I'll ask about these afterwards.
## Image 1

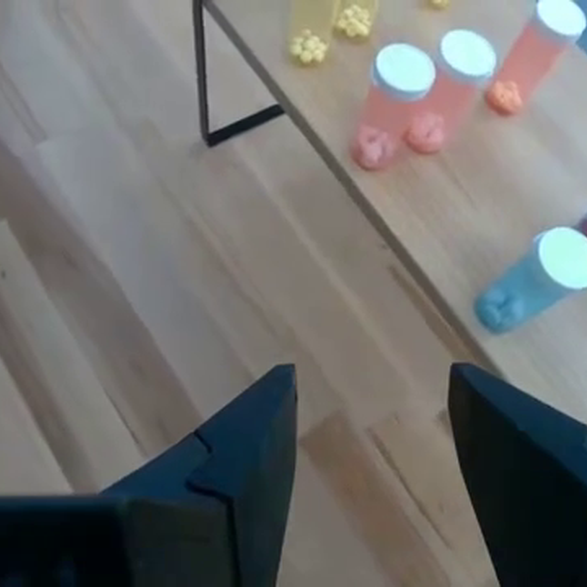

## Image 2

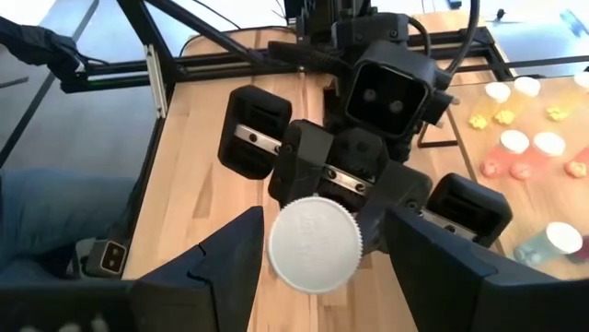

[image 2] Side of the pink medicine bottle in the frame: right.
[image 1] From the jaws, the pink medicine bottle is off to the right as seen in the photo.
